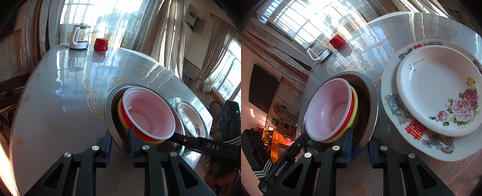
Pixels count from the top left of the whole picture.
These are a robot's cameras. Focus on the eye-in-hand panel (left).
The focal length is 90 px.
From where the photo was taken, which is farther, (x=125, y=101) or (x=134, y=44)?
(x=134, y=44)

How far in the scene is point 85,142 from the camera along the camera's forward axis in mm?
144

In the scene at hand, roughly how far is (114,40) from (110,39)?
0.190ft

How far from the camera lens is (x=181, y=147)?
0.439 ft

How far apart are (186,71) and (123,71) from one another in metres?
2.44

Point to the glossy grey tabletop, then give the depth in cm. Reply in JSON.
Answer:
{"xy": [60, 105], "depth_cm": 17.6}

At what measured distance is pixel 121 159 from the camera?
0.14 m

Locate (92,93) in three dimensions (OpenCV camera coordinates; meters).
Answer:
(-0.071, -0.030, 0.232)

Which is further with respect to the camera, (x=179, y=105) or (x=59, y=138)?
(x=179, y=105)

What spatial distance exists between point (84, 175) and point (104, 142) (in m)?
0.04

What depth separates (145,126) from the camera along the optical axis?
184mm

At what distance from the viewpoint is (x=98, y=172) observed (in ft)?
0.38

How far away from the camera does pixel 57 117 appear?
0.510 feet

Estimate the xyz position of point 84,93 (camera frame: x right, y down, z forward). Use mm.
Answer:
(-91, -31, 225)

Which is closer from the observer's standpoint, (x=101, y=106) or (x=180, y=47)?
(x=101, y=106)

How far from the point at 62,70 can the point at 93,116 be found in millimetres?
226

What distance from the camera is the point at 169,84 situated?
46.5 centimetres

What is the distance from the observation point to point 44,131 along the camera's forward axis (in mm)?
126
